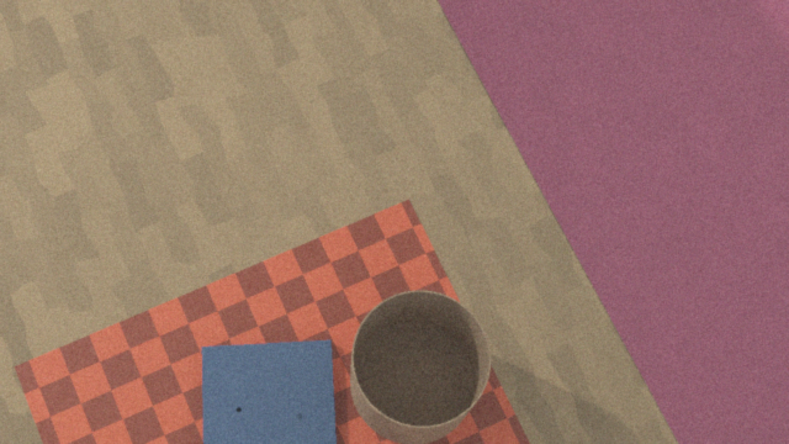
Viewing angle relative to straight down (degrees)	19 deg
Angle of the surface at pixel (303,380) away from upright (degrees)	90 deg
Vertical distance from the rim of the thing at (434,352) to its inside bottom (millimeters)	112 mm
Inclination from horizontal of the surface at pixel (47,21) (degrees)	0 deg
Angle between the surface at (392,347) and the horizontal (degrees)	0 deg
